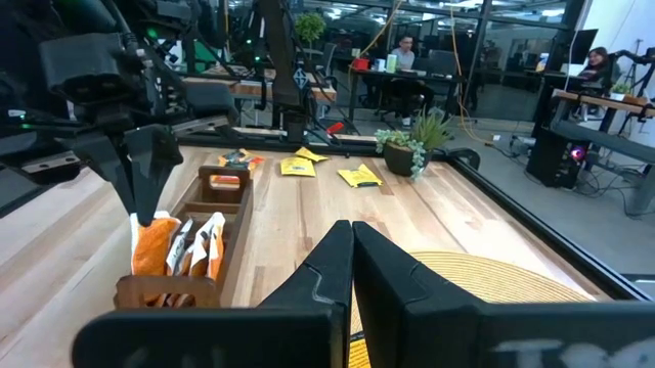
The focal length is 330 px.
**Question:** How far is it from the surface at <521, 176> over to the surface at <203, 102>? Use a full sentence.
**Answer:** The 3D distance between the surface at <521, 176> and the surface at <203, 102> comes to 3750 mm.

**Question:** I want to know how far the surface at <521, 176> is from the camera. Use a full sentence.
**Answer:** Relative to the camera, the surface at <521, 176> sits at a depth of 3385 mm.

**Question:** If I'm looking through this camera, how far away is the surface at <624, 280>? Use a full sentence.
**Answer:** Seen from the camera, the surface at <624, 280> lies at a depth of 388 mm.

**Question:** Estimate the distance that separates the surface at <624, 280> and the surface at <406, 92>. Use a full sentence.
**Answer:** The actual distance between the surface at <624, 280> and the surface at <406, 92> is close to 4272 mm.

**Question:** Which is nearer to the camera, would you say: the surface at <475, 346> or the surface at <203, 102>? Use a full sentence.
**Answer:** Between the surface at <475, 346> and the surface at <203, 102>, the lens is nearest to the surface at <475, 346>.

**Question:** What's the length of the vector from the surface at <475, 346> to the surface at <411, 300>? Use a full sentence.
**Answer:** The direct distance between the surface at <475, 346> and the surface at <411, 300> works out to 22 mm.

**Question:** Give me the range from the camera to the surface at <411, 300>. Use a full sentence.
**Answer:** The picture puts the surface at <411, 300> at a depth of 60 mm.

**Question:** Can you tell if the surface at <625, 255> is closer to the camera than the surface at <406, 92>?
**Answer:** Yes

